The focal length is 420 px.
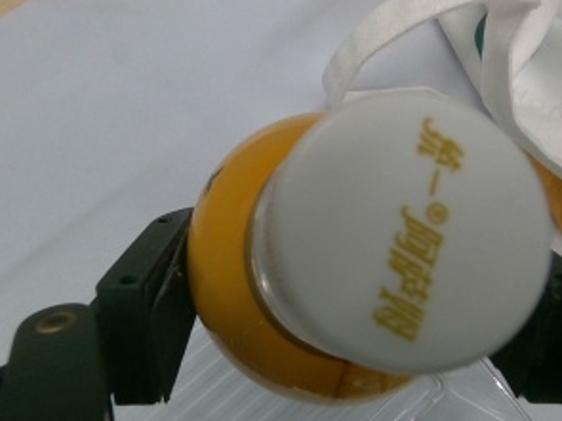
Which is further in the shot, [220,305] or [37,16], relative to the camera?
[37,16]

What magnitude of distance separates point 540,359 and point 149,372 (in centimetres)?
6.9

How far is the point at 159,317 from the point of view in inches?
2.90

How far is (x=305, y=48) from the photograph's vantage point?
0.889 feet

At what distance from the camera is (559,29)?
0.23 m

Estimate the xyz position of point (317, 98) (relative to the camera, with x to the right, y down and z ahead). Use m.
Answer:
(0.024, -0.073, 0.267)

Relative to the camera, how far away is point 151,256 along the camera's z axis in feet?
0.26

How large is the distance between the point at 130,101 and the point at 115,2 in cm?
6.7

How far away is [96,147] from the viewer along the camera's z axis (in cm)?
25.0

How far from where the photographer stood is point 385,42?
7.46 inches

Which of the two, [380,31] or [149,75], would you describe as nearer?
[380,31]

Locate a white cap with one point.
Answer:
(402, 233)

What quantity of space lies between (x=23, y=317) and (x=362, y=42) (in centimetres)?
23.5

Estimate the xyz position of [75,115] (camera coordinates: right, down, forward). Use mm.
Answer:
(-125, -58, 251)

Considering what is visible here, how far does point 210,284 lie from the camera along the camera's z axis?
0.253ft

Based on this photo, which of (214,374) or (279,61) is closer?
(214,374)

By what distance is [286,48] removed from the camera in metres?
0.27

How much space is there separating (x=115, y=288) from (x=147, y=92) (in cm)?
21.5

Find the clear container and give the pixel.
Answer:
[263,410]
